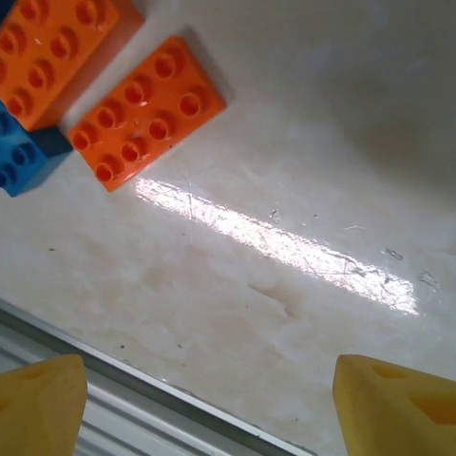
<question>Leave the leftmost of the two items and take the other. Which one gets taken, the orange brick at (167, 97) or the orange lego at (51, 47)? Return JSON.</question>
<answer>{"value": "the orange brick"}</answer>
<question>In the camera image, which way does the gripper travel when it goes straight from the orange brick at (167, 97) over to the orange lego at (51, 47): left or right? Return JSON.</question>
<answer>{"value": "left"}</answer>
